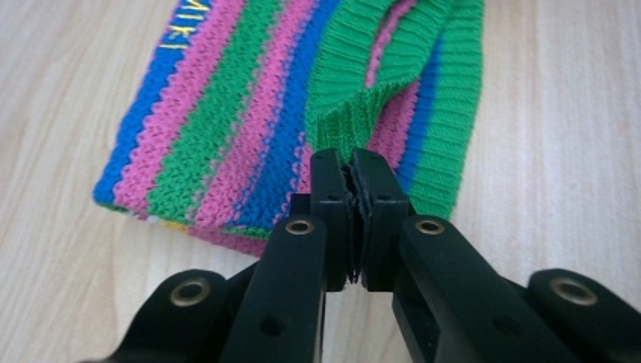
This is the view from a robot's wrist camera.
how far apart pixel (623, 285) and pixel (330, 37)
In metres, please. Roughly is fine.
They're about 0.14 meters apart.
Pixel (613, 230) vs pixel (274, 41): is the first one farther from the camera? Write 1 for yes and 0 for no.
0
Compute the depth of pixel (634, 177) in camera coordinates. In metres, please. Roughly is fine.
The camera is 0.11 meters from pixel (634, 177).
Estimate depth: pixel (76, 176). In metres, please. Roughly is fine.
About 0.17 meters.
Distance from camera to pixel (330, 37): does it exceed 0.07 meters? Write 1 for yes and 0 for no.
1
